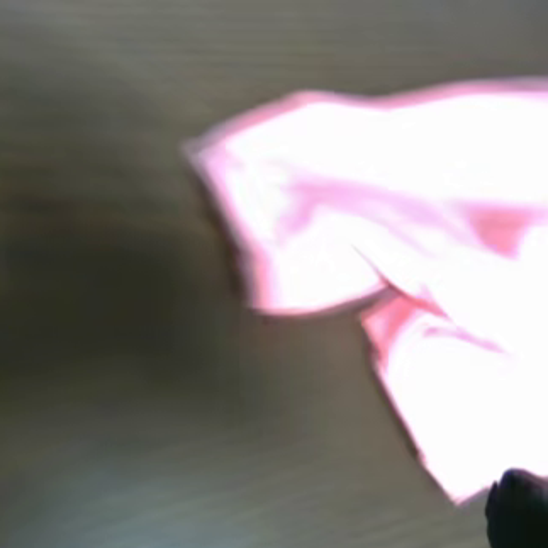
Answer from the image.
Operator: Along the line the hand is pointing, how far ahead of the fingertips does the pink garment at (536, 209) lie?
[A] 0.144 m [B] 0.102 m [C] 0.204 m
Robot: [C] 0.204 m
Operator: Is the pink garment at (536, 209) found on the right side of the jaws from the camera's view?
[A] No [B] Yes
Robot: [B] Yes
